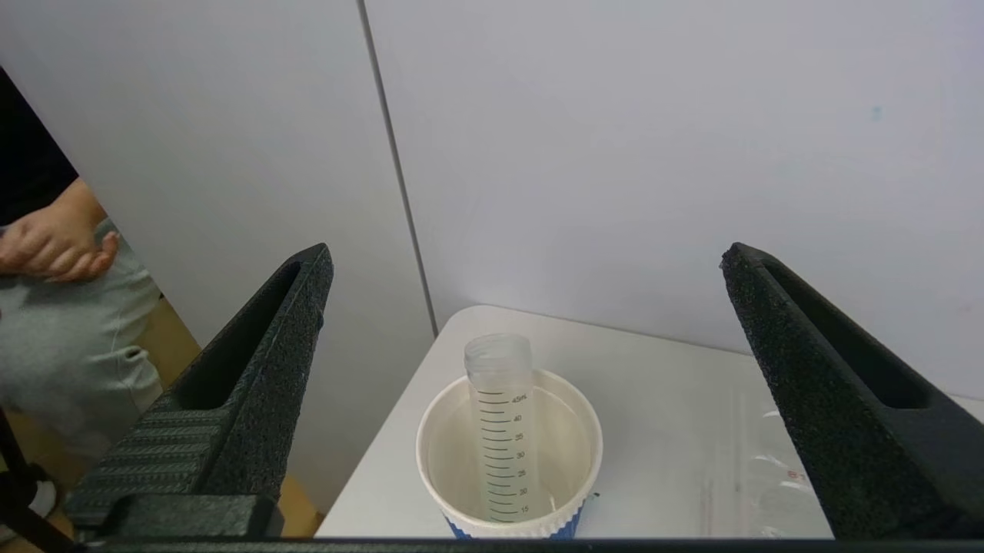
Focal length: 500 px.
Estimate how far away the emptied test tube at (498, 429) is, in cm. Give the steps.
Physical size ~ 2.9 cm
Edge pixels: (473, 432), (534, 425)
Size in the image = sqrt((534 - 473)**2 + (432 - 425)**2) = 61 px
Depth = focal length * physical size / size in the image = 500 * 2.9 / 61 = 23.8 cm
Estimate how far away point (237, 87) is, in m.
0.355
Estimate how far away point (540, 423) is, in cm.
23.8
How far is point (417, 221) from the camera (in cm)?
37.5
